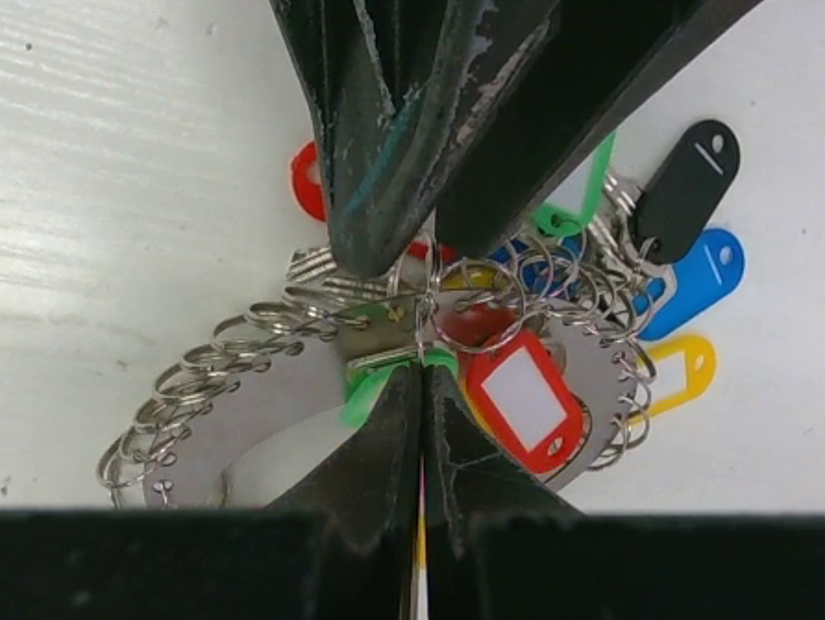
To get to the spot where the blue tag at x=711, y=272 is, the red-tagged key at x=517, y=389 should go, by the camera's axes, 2.6 inches right, 1.2 inches up and 1.9 inches forward.
In camera directions, the blue tag at x=711, y=272 must be moved to the black tag at x=677, y=204 by 0.6 inches left, 0.8 inches up and 0.5 inches back.
The side of the image the blue tag at x=711, y=272 must move toward to reach the small green-tagged key at x=570, y=208 is the left.
The way the small green-tagged key at x=570, y=208 must go, vertically in the frame, to land at the red-tagged key at x=517, y=389 is down.
